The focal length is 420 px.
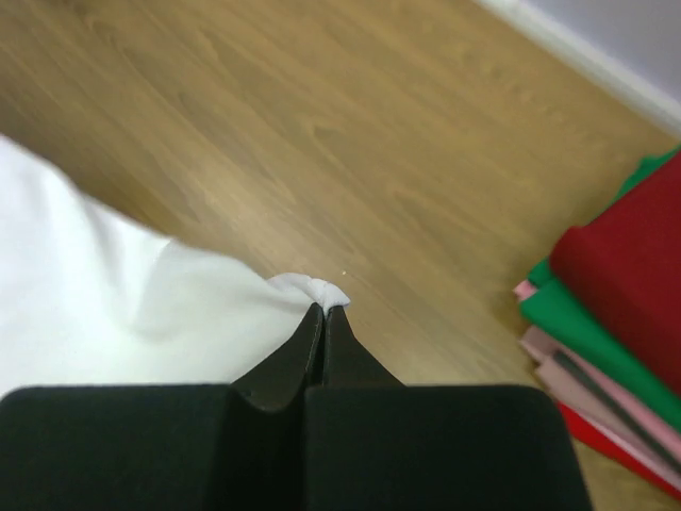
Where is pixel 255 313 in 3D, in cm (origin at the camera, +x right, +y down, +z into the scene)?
(-5.1, 3.3, 24.5)

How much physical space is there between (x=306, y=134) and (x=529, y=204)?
0.754ft

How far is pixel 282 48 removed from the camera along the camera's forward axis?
0.46m

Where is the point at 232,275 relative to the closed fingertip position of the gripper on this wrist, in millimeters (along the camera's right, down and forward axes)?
(-61, -9, 104)

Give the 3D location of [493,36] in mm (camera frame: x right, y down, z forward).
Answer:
(161, -238, 445)

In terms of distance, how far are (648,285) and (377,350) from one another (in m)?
0.21

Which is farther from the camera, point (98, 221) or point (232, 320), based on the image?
point (98, 221)

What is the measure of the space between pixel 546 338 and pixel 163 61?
483 millimetres

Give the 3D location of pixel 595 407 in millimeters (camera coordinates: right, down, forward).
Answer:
(196, 116, 321)

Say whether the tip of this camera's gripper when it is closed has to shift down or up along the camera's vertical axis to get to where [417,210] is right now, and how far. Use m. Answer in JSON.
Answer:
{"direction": "up", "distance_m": 0.065}

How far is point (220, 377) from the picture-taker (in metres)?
0.24

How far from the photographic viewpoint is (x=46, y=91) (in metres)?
0.46

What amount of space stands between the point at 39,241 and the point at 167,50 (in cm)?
28.6

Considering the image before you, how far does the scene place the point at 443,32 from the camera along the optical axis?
17.73 inches

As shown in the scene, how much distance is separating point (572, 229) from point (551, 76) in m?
0.22

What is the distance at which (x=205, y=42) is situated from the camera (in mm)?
465

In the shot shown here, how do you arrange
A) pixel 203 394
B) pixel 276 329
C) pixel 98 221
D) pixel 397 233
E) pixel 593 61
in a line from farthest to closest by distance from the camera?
pixel 593 61 > pixel 397 233 > pixel 98 221 > pixel 276 329 > pixel 203 394

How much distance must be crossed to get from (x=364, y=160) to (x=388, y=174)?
29 mm

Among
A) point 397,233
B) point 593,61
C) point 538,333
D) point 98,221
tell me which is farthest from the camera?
point 593,61

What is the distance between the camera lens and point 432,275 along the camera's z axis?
1.262 ft

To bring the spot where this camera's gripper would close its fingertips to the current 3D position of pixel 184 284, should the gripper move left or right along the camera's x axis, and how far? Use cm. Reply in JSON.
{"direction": "left", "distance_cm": 9.3}

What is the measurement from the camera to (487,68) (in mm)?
436

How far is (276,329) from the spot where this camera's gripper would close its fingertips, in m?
0.10

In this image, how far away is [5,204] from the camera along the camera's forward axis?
29.1 centimetres

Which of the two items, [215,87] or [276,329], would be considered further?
[215,87]

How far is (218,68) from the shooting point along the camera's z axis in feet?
1.49
